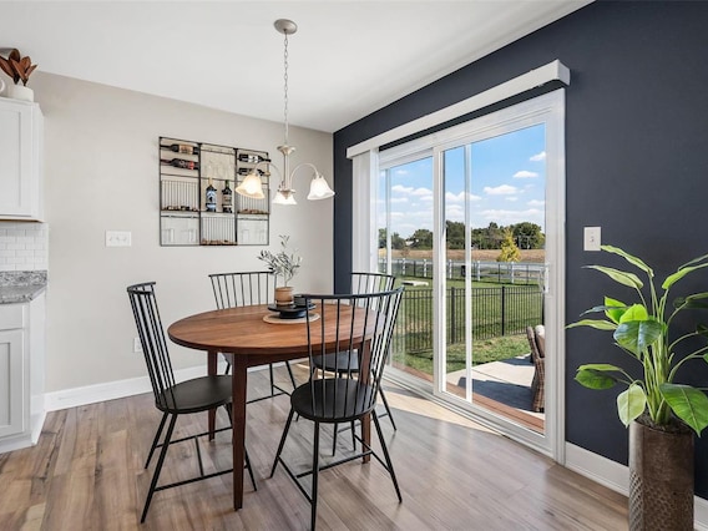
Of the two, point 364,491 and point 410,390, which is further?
point 410,390

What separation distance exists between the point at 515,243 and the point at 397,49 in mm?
1524

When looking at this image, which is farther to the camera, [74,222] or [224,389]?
[74,222]

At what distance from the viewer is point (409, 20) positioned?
2.23 m

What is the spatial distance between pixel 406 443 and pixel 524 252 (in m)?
1.45

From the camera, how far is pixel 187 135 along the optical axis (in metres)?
3.39

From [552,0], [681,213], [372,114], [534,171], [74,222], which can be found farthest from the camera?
[372,114]

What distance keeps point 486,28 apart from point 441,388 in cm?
253

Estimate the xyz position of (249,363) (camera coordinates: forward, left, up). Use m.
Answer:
(1.76, 0.49, -0.46)

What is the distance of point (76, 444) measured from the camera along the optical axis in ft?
7.77

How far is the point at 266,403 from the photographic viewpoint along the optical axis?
3007mm

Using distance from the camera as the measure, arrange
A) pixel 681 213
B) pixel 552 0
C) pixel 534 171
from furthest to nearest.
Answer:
pixel 534 171
pixel 552 0
pixel 681 213

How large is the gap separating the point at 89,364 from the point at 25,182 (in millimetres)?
1449

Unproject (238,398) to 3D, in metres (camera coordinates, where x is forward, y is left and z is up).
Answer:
(1.75, 0.54, -0.62)

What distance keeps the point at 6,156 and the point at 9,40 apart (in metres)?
0.74

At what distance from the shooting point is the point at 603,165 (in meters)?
1.99

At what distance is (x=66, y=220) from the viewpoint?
291 centimetres

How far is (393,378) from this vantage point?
3580mm

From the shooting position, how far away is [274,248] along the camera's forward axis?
12.8 ft

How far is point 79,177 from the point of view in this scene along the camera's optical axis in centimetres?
295

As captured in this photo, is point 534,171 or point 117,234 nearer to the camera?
point 534,171

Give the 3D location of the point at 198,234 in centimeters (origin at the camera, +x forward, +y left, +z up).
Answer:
(347, 143, 28)

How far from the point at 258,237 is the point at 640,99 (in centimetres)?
310
